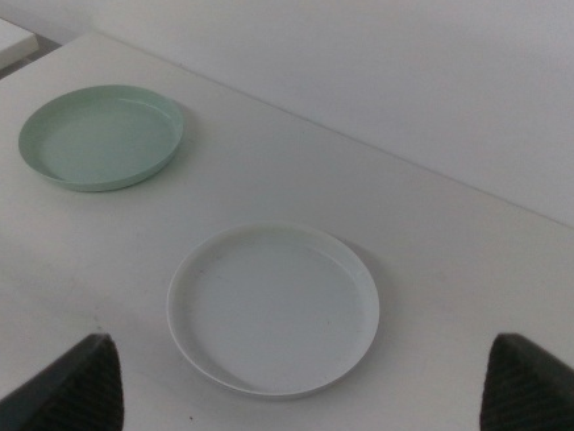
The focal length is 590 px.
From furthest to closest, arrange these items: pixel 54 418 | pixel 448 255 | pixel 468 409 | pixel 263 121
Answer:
pixel 263 121, pixel 448 255, pixel 468 409, pixel 54 418

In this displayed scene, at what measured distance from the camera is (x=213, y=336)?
0.522 m

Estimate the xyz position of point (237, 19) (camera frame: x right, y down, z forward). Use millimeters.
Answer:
(-59, -232, 708)

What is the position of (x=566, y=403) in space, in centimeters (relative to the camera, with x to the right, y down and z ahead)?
(4.2, 2.8, 9.0)

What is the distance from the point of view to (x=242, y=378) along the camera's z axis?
496mm

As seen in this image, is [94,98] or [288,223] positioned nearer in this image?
[288,223]

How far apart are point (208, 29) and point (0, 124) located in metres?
0.275

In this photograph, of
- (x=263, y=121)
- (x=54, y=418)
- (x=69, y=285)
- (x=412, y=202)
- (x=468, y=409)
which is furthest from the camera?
(x=263, y=121)

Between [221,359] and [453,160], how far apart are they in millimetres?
337

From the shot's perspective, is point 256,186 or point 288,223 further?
point 256,186

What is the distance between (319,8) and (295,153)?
0.159m

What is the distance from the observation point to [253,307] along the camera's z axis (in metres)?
0.544

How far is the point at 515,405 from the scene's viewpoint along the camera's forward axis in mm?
106

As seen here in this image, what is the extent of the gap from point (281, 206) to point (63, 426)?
548mm

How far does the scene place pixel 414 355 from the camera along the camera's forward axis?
522 millimetres

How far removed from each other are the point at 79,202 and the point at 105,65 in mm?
260

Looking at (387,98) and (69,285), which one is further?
(387,98)

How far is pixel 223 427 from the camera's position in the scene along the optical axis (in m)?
0.468

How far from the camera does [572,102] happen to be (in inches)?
21.65

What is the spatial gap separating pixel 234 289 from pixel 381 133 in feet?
0.862

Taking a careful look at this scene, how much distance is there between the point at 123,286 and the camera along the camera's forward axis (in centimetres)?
55.6

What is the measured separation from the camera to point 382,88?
650 mm

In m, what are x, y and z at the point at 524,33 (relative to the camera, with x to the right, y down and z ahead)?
(0.210, -0.161, 0.537)
